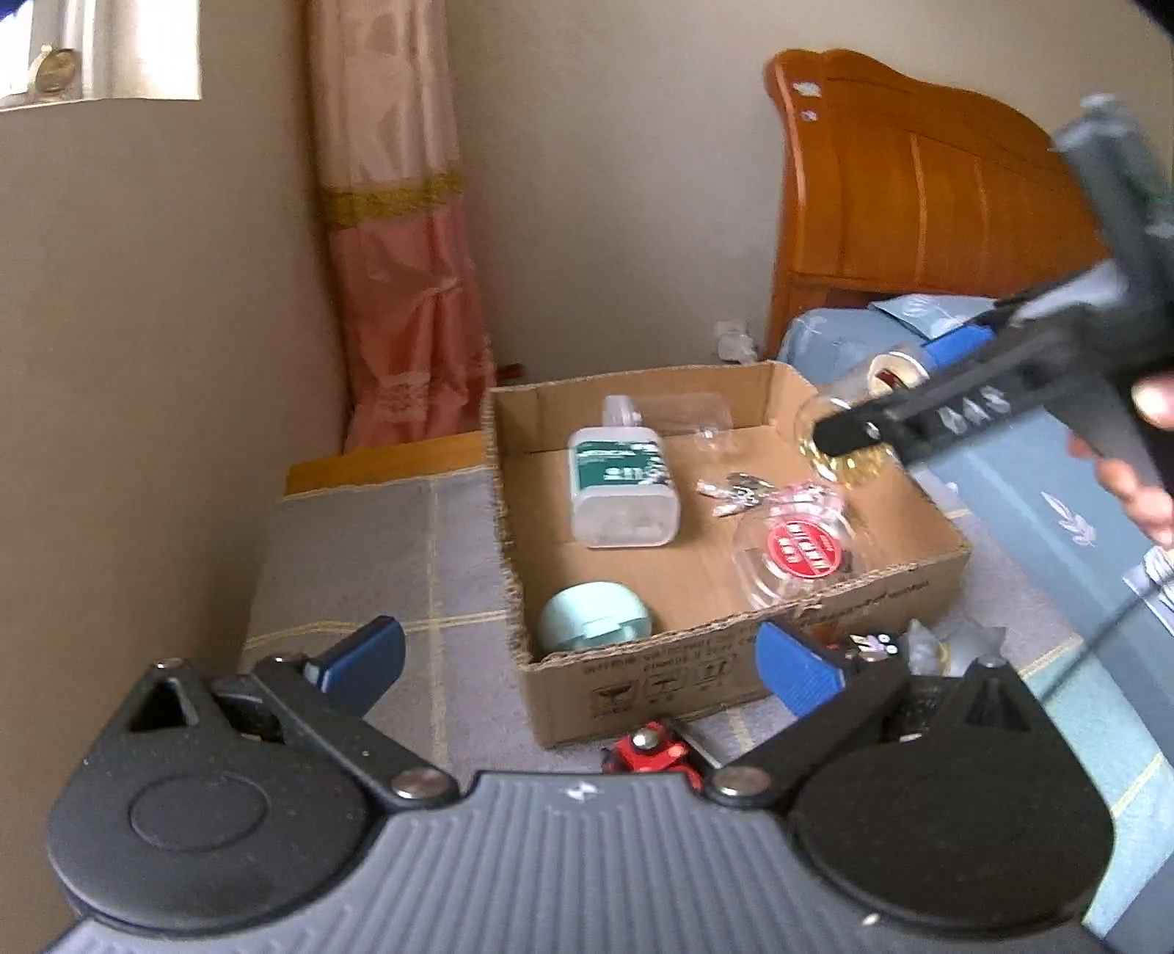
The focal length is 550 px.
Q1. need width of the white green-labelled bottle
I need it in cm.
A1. 6.1 centimetres

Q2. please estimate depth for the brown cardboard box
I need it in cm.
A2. 23.4 centimetres

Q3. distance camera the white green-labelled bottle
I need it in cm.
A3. 31.3 centimetres

